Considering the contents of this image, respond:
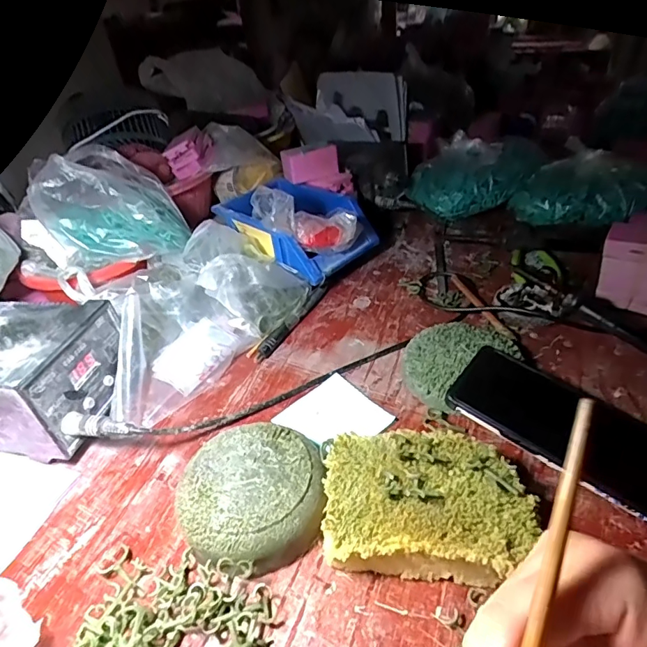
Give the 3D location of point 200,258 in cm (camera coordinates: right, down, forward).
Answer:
(-13.9, -7.4, 53.2)

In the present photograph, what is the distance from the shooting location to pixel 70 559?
326 mm

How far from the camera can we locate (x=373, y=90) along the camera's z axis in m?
0.81

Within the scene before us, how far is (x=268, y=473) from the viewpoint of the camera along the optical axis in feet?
1.07

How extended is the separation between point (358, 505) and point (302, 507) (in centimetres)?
3.8

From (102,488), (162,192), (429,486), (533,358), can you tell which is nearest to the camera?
(429,486)

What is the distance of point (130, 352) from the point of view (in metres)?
0.41

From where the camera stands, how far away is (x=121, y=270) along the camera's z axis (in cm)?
51.2

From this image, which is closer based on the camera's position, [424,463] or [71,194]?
[424,463]

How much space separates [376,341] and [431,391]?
0.10m

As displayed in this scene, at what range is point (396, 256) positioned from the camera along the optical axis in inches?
24.81

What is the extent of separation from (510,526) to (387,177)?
54.4 cm

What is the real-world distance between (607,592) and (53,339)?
391mm

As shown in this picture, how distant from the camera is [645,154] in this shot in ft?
2.34

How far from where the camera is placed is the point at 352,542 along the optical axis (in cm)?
28.1

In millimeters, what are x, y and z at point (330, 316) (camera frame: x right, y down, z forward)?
(8, -8, 534)

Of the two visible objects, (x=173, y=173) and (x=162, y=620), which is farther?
(x=173, y=173)

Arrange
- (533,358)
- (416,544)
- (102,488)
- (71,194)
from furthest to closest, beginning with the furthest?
(71,194)
(533,358)
(102,488)
(416,544)

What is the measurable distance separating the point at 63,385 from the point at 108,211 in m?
0.23

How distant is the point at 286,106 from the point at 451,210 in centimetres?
38.8

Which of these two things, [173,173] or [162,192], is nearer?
[162,192]

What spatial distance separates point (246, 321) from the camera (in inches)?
19.31

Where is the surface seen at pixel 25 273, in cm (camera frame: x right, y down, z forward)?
(-32.0, -5.3, 50.4)
